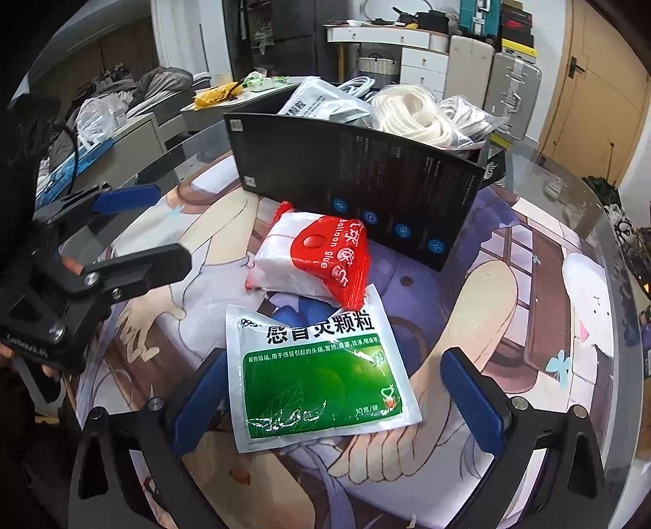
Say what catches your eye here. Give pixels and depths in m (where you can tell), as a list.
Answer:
- glass desk [570,195]
- red-and-white pack [311,261]: 0.120 m
- green sachet [322,377]: 0.104 m
- printed mat [480,285]: 0.141 m

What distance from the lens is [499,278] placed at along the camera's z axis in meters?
0.14

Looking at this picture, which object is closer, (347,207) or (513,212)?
(347,207)

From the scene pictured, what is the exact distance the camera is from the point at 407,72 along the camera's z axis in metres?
1.30

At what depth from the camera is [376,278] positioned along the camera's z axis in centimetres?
14.4

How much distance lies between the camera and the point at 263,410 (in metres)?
0.10

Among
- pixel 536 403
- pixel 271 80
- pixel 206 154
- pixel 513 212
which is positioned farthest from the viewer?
pixel 271 80

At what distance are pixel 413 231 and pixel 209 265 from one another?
13.1cm

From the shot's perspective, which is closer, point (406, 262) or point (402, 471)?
point (402, 471)

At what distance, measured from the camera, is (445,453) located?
0.09 m

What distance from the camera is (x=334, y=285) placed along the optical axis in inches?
4.73

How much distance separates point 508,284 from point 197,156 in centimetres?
42.4

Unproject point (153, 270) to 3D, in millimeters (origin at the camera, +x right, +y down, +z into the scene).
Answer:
(-79, -5, 86)

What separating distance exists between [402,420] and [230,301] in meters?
0.11

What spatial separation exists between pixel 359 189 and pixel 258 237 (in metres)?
0.08

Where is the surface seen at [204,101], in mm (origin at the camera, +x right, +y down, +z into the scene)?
(-592, -804, 776)

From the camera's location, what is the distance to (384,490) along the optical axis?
0.261 ft

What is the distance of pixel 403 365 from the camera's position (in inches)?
4.38
